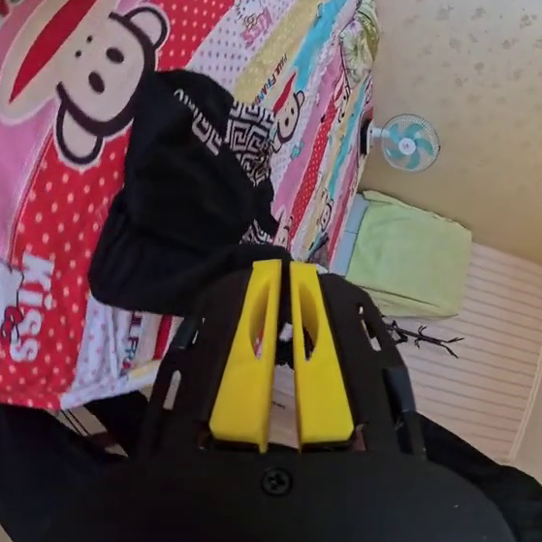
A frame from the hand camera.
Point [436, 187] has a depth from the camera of 185cm.
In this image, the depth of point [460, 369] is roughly 204cm.
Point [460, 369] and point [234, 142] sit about 267cm from each other.
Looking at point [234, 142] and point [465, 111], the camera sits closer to point [234, 142].
